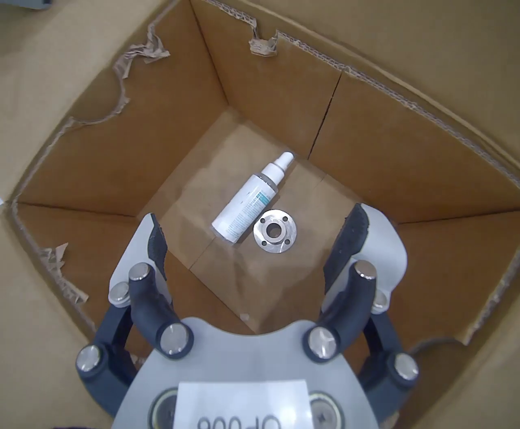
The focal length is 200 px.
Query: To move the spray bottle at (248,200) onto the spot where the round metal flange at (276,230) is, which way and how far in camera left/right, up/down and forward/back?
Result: right by 3.7 cm, down by 3.9 cm, forward by 2.8 cm
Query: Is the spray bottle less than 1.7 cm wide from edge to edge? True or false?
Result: false
